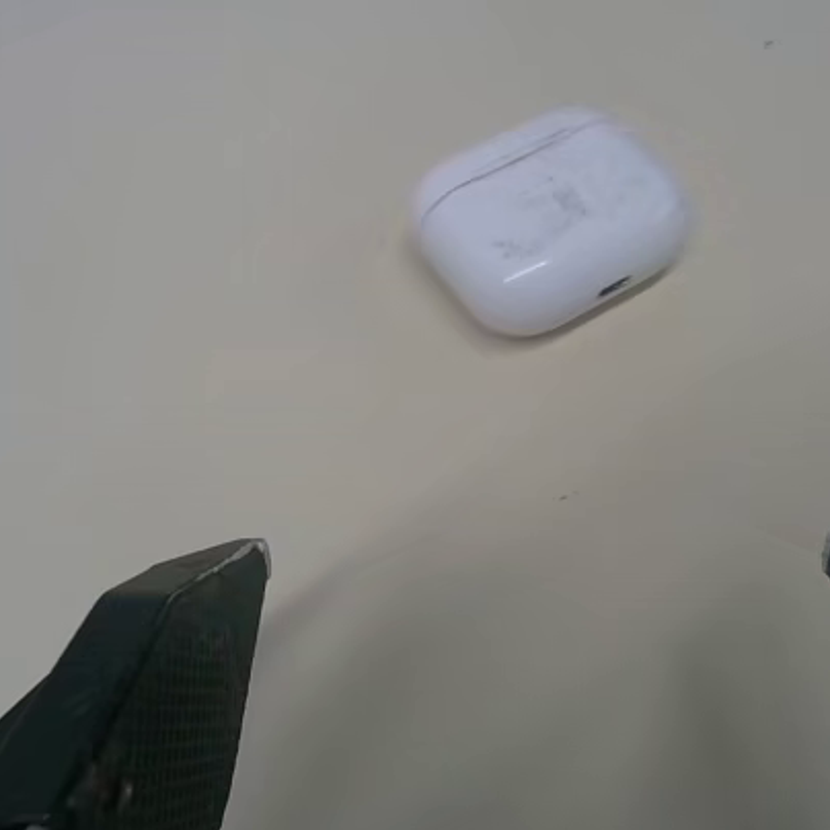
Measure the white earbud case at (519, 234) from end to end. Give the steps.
Physical span ≈ 4.9 cm
Opposite edges: (441, 277), (658, 160)
Span in the image = √((658 - 441)² + (277 - 160)²) = 247 px
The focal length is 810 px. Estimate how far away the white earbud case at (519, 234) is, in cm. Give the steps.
Depth = focal length × physical span / span in the image = 810 × 4.9 / 247 = 16.1 cm
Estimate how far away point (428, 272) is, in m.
0.166
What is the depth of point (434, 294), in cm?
16.4
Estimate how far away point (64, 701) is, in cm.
6.2
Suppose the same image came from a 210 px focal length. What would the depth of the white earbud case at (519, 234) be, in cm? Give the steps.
Depth = focal length × physical span / span in the image = 210 × 4.9 / 247 = 4.2 cm
